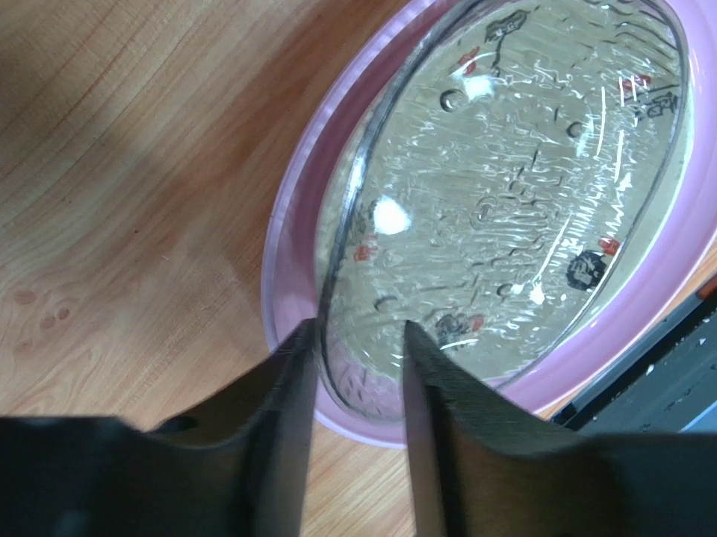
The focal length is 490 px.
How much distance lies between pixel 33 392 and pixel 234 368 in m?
0.07

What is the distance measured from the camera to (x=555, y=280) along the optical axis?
20.2 centimetres

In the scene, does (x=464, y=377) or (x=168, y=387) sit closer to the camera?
(x=464, y=377)

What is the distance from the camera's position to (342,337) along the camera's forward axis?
0.545 ft

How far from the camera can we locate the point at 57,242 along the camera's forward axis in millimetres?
137

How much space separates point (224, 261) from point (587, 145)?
0.13 metres

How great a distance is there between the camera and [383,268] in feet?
0.55

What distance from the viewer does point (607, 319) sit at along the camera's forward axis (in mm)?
219

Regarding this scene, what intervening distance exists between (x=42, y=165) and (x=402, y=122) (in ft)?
0.32

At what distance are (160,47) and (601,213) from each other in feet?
0.54

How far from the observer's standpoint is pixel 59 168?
128mm

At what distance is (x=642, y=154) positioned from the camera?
0.18 meters

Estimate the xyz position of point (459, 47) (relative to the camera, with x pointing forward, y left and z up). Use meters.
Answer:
(0.133, -0.028, 0.061)

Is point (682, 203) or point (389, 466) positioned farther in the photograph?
point (389, 466)

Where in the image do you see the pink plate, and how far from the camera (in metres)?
(715,168), 0.187 metres

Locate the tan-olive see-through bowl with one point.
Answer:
[507,201]

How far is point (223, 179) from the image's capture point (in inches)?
5.74

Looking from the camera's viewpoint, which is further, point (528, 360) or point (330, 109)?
point (528, 360)

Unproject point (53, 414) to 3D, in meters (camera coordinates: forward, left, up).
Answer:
(0.167, 0.106, -0.051)
